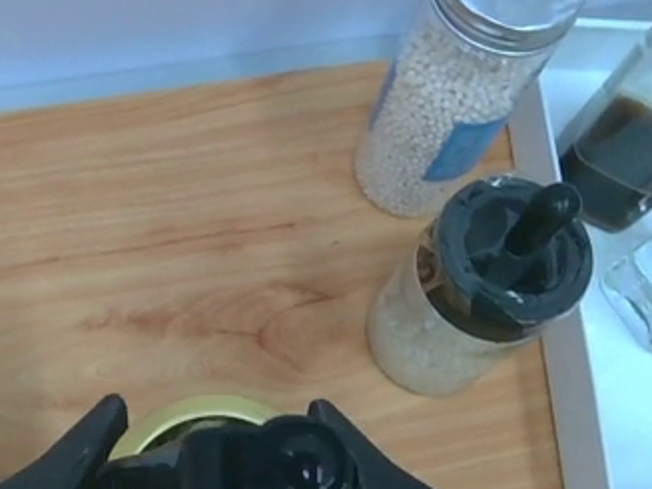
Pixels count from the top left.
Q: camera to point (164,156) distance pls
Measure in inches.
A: About 17 inches from the camera.
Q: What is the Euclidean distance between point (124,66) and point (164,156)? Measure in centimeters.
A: ~7 centimeters
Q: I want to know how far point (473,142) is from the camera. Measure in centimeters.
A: Somewhere near 37 centimeters.
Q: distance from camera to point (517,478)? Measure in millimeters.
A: It's roughly 384 millimeters from the lens.
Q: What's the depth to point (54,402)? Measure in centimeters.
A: 36 centimeters or so.
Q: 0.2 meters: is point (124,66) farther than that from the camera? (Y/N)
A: Y
